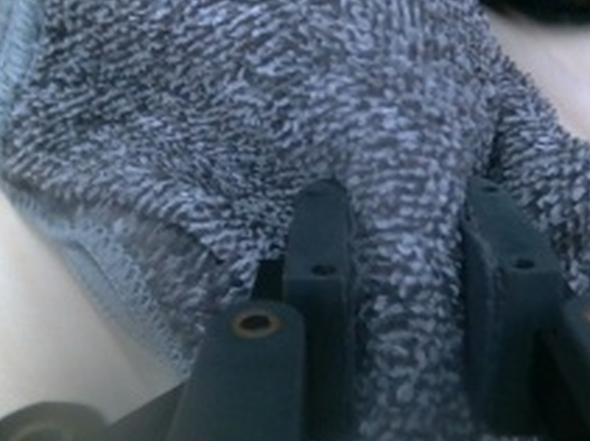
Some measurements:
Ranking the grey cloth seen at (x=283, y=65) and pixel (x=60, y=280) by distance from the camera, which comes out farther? Pixel (x=60, y=280)
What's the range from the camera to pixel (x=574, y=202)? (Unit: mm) 91 mm
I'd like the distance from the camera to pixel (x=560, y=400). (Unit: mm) 67 mm
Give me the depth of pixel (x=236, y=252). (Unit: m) 0.092 m
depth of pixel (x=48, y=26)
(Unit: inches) 4.2 in
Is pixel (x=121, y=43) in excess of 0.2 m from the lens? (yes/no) No
